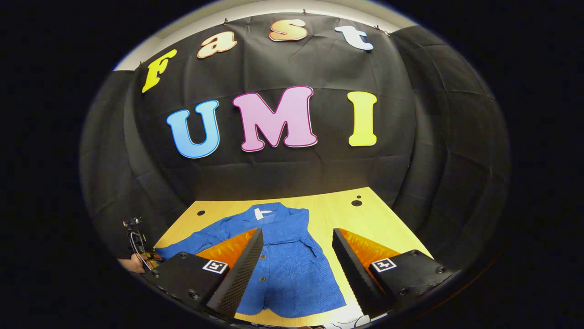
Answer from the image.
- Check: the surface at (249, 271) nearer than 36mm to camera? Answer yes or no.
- No.
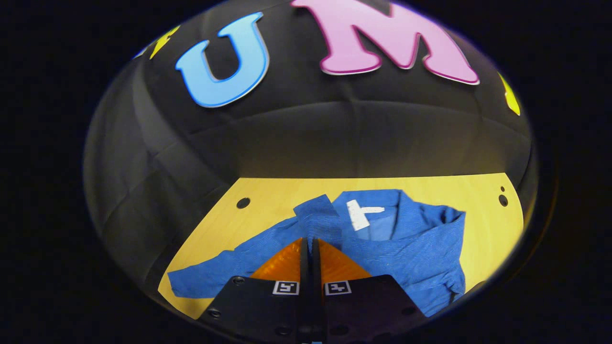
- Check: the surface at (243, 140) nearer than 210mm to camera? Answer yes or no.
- No.
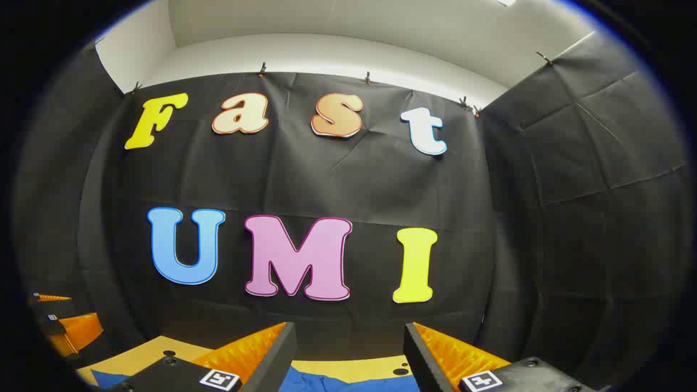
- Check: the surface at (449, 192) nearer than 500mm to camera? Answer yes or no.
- No.
